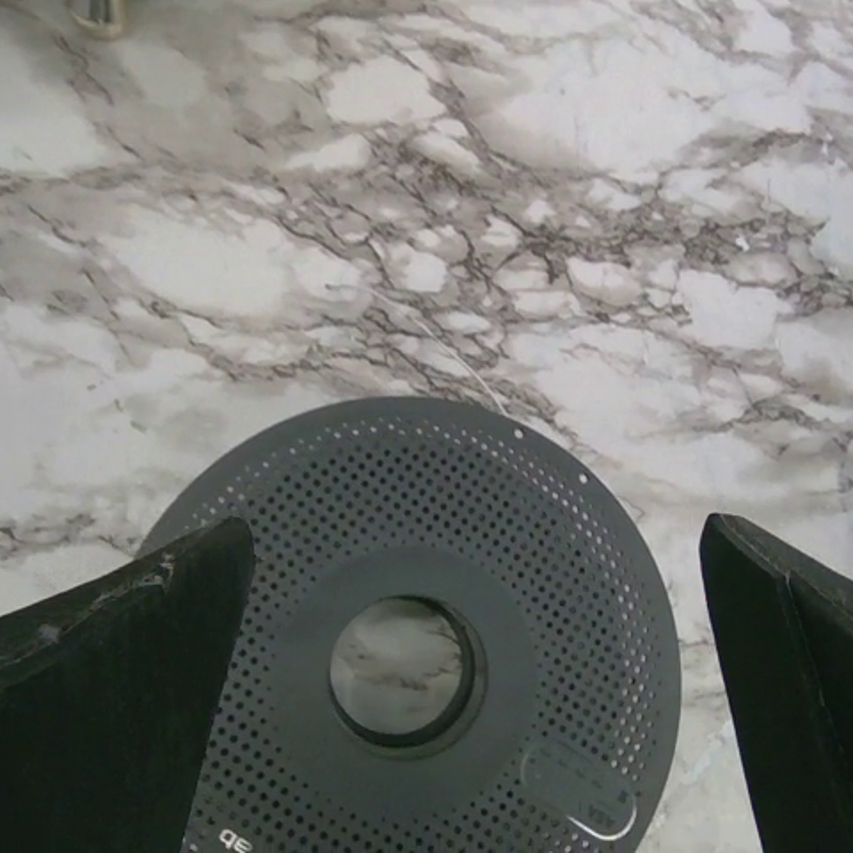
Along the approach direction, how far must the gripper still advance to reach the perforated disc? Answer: Looks like 0.079 m.
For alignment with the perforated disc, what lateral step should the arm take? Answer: Estimate: 0.031 m to the left.
